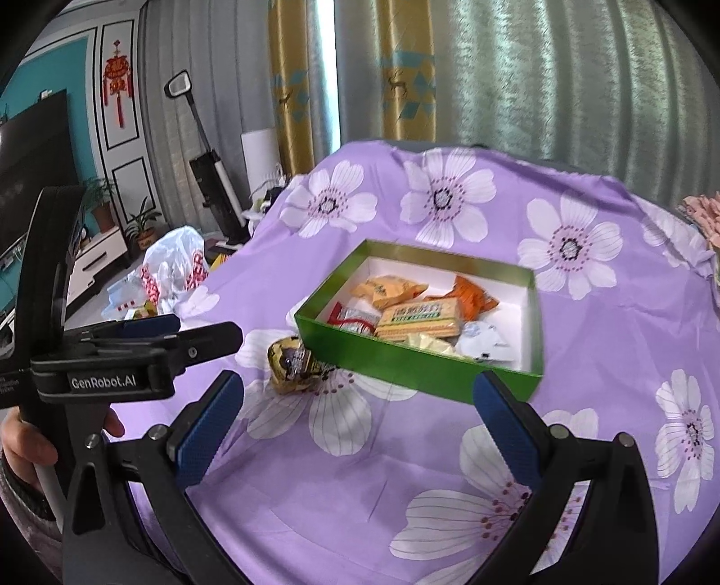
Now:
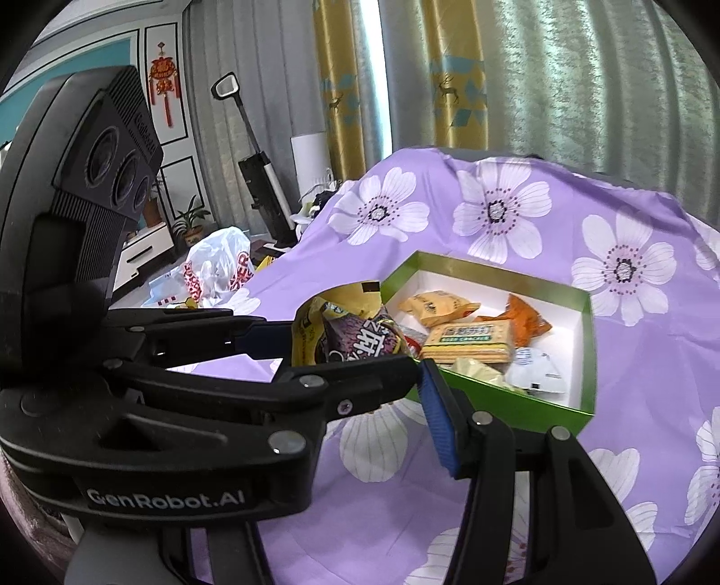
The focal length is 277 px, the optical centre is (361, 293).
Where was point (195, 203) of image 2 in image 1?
[146, 205]
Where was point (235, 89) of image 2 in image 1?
[187, 87]
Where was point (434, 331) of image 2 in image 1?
[386, 312]
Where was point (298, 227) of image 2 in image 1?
[250, 223]
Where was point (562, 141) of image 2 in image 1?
[509, 131]
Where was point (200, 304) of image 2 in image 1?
[159, 306]
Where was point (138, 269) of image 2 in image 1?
[94, 276]
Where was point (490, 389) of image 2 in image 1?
[442, 359]
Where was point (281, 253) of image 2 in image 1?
[234, 250]
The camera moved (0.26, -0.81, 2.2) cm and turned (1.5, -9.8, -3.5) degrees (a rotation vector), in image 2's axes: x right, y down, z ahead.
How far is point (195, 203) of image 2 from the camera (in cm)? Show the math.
In image 1: (146, 205)
Lens distortion: too large to triangulate
Depth ≈ 198.8 cm
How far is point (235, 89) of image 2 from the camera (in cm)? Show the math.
In image 1: (187, 87)
Lens distortion: too large to triangulate
Depth ≈ 93.8 cm
